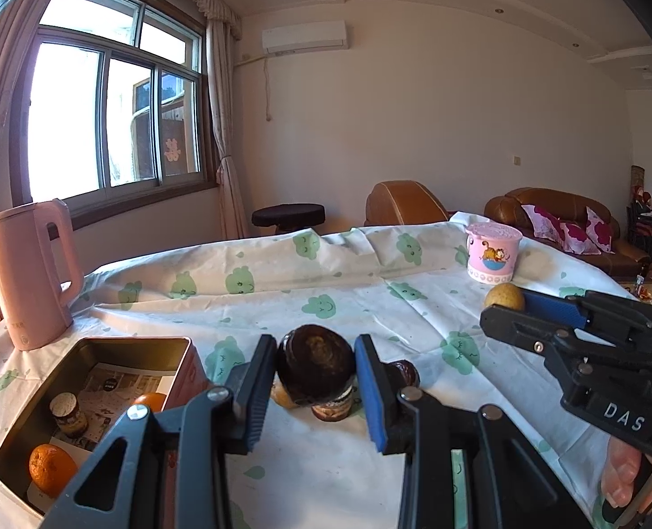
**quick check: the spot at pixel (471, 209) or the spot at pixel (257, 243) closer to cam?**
The spot at pixel (257, 243).

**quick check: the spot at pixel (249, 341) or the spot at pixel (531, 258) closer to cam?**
The spot at pixel (249, 341).

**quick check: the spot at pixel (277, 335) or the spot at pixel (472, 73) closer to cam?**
The spot at pixel (277, 335).

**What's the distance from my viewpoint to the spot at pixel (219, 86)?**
71.4 in.

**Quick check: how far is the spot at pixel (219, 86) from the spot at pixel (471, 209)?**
100.5 in.

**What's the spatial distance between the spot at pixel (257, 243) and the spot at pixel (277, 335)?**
7.7 in.

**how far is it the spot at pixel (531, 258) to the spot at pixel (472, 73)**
103.3 in.

